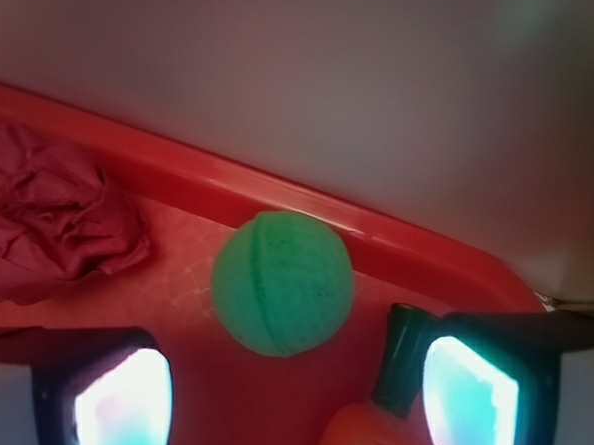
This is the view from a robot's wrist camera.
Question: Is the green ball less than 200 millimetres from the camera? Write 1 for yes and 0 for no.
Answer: 1

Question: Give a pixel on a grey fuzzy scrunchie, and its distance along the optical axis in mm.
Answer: No grey fuzzy scrunchie in view, so I can't say.

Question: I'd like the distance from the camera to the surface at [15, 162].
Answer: 84 millimetres

